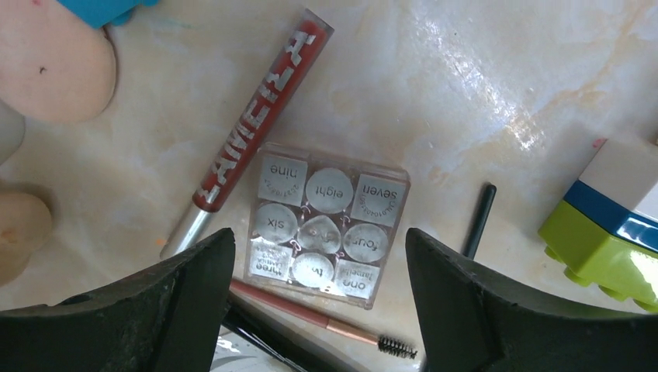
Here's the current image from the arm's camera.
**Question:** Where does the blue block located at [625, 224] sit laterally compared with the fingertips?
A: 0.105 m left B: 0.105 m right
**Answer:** B: 0.105 m right

